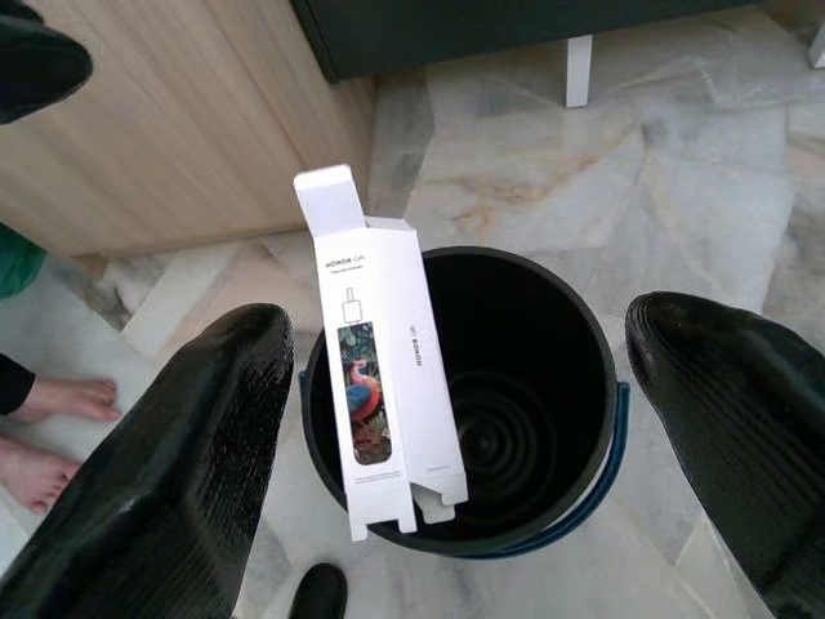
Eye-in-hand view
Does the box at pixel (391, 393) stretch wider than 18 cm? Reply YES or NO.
NO

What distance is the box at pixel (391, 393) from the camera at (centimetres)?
48.6 cm

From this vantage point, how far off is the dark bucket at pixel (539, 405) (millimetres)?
723 mm

